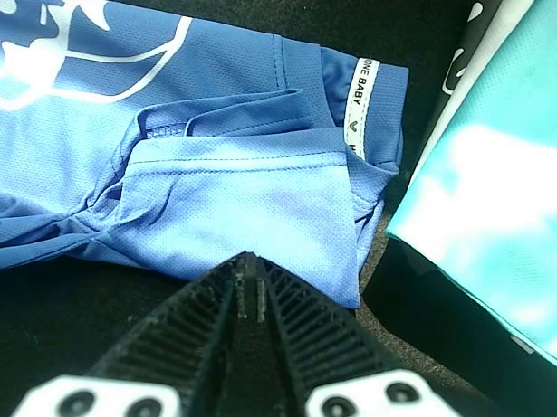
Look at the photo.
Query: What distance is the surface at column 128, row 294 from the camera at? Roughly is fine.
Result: 22 cm, roughly.
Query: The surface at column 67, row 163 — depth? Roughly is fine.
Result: Somewhere near 21 cm.
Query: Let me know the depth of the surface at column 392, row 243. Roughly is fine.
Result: Somewhere near 23 cm.
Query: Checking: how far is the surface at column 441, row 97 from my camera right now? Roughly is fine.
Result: It's roughly 22 cm from the lens.
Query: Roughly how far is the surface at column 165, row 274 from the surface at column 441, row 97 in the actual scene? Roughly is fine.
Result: About 18 cm apart.
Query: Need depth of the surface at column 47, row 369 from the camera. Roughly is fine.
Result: About 22 cm from the camera.
